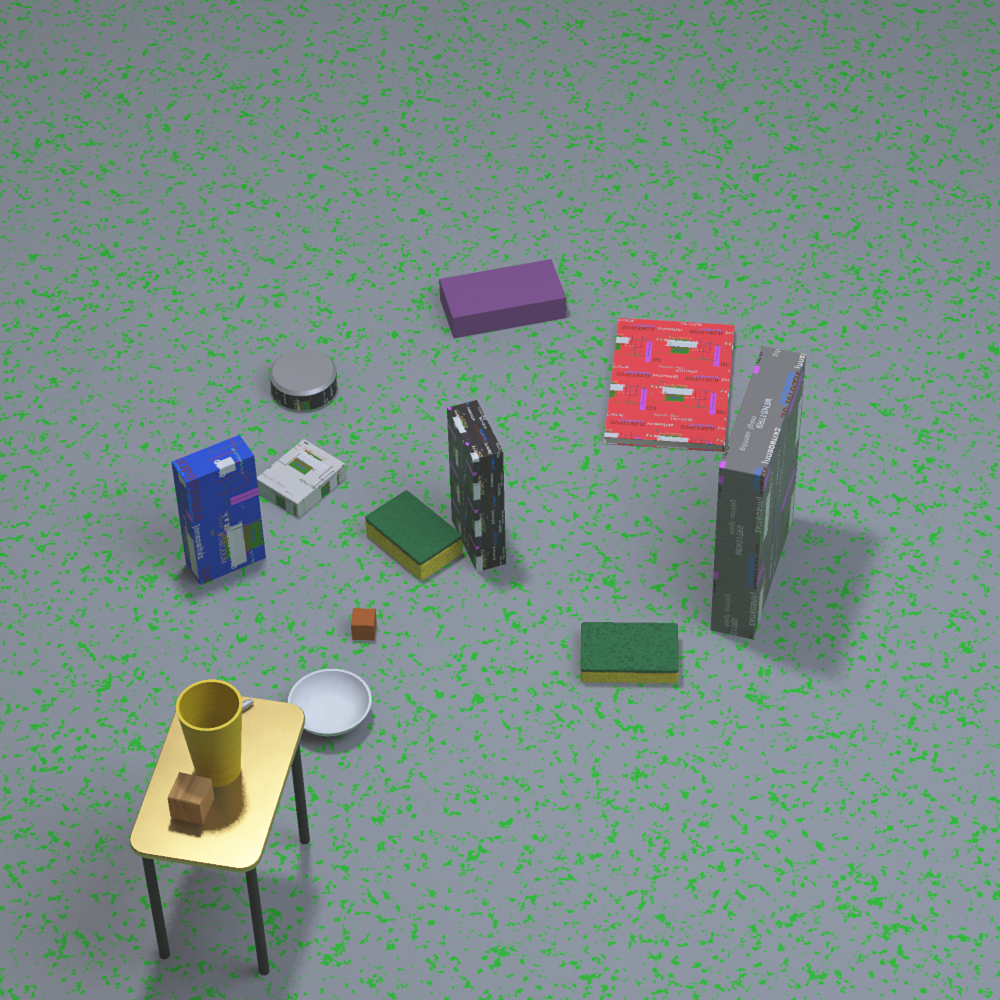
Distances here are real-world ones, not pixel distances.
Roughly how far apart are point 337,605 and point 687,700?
43.5cm

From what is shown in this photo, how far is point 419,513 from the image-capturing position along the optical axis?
11.365 feet

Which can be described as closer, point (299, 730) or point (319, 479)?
point (299, 730)

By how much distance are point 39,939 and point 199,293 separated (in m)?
1.033

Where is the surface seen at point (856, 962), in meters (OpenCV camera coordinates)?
(0.378, 0.490, 3.045)

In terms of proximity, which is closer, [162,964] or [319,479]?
[162,964]

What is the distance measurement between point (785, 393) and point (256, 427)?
2.394 ft

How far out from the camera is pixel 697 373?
11.986 ft

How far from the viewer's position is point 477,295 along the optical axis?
3.726 m

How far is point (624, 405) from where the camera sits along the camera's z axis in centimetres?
361.6

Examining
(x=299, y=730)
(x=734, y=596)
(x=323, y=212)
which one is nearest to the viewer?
(x=299, y=730)

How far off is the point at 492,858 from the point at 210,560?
53.5cm

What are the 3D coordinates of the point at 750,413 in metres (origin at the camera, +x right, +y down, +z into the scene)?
(0.281, -0.097, 3.230)

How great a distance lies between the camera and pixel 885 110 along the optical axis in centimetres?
403.2

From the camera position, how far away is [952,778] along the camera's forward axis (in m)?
3.213

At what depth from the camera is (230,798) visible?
294.8cm

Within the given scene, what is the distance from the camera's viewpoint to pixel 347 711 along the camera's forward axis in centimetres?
329.1
